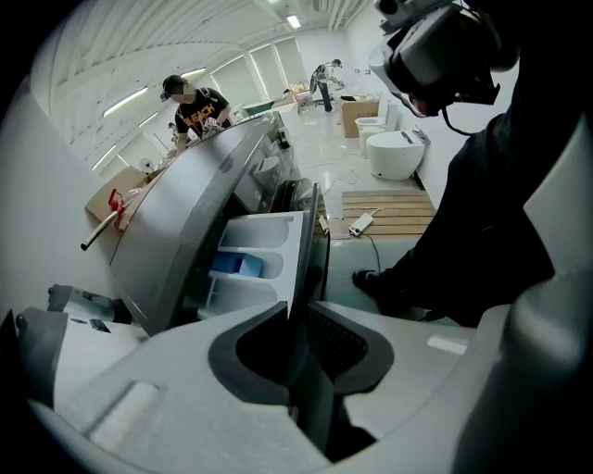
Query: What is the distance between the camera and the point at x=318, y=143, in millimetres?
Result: 2369 mm.
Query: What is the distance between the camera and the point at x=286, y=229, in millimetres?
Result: 170 mm.
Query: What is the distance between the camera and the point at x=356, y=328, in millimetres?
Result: 66 mm.
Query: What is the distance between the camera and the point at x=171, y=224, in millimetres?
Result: 191 mm.
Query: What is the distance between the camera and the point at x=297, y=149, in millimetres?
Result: 2401 mm.
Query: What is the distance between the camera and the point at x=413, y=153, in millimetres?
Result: 1124 mm.
